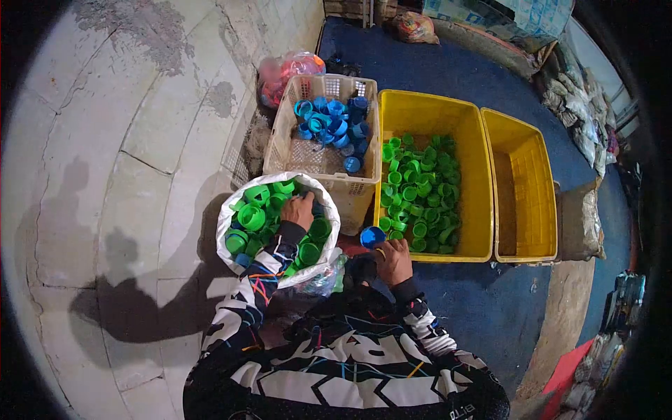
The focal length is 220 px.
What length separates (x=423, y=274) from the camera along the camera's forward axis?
1278 mm

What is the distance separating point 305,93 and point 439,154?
2.145ft

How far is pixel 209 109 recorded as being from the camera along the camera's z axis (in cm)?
56.4

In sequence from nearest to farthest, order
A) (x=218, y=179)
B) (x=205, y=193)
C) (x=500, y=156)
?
(x=205, y=193) → (x=218, y=179) → (x=500, y=156)

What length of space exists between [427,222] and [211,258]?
0.871m

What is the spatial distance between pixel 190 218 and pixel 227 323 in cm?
40.9

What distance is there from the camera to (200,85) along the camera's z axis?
0.493 metres

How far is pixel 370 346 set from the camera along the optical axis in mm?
294

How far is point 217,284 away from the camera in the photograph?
71.4 centimetres

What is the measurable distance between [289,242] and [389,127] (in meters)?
0.792

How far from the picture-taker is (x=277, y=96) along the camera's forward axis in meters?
0.830

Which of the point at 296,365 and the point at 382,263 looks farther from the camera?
the point at 382,263

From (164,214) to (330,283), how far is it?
0.730m

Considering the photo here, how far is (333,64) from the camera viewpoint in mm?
1395

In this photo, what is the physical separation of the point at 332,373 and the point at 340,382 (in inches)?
0.73

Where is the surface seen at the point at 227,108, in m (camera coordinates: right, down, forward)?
(-0.373, -0.379, 0.663)

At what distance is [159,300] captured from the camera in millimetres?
417

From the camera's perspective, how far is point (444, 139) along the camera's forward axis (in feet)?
3.013

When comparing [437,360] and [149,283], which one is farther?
[149,283]

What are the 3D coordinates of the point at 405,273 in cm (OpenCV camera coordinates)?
(16.3, 13.3, 42.5)

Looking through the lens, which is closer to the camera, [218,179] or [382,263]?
[382,263]

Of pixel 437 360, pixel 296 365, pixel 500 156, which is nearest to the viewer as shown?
pixel 296 365

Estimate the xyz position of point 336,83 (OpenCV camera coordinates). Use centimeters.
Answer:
(3.0, -53.3, 78.3)
